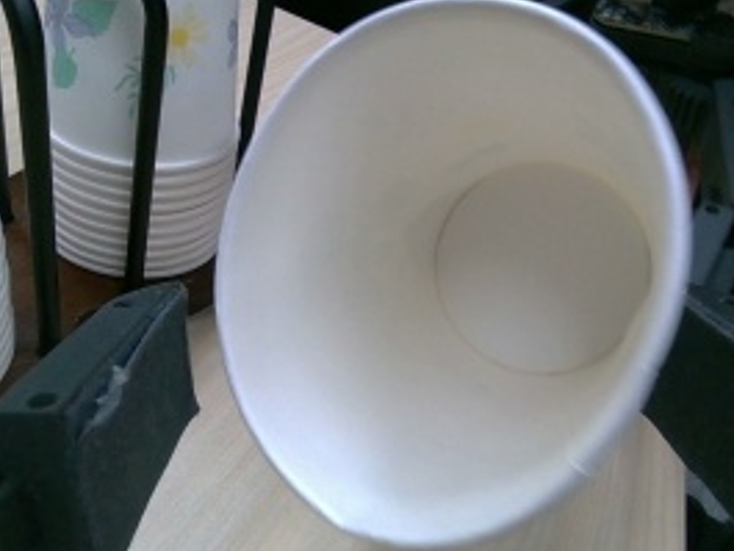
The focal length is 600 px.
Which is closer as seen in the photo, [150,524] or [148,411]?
[148,411]

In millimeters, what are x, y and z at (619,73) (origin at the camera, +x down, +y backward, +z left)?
(-26, -77, -32)

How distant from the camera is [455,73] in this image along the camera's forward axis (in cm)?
10.6

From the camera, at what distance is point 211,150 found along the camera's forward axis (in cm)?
21.5

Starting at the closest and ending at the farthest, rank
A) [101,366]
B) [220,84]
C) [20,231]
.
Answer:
[101,366], [220,84], [20,231]

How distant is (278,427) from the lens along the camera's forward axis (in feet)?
0.332

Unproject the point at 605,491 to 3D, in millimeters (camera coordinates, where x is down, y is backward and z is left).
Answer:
(84, -233, -92)

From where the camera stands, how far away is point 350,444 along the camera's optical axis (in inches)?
4.25

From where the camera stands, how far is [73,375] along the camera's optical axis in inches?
2.72

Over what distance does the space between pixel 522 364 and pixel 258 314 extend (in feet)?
0.225

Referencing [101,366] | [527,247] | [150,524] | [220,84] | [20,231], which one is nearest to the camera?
[101,366]

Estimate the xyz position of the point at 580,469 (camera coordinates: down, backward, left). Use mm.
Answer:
(23, -73, -26)

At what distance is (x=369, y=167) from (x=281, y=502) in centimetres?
12.1

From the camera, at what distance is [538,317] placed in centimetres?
14.0

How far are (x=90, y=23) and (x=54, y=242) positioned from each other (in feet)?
0.213

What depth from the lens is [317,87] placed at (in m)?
0.104

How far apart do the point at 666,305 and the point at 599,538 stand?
7.09 inches

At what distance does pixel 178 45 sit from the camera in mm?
182

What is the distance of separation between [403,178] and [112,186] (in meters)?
0.120

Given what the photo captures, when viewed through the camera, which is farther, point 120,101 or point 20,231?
point 20,231

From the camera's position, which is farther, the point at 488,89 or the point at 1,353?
the point at 1,353

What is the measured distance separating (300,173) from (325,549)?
0.126m

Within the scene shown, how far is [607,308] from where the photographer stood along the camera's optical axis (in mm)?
129
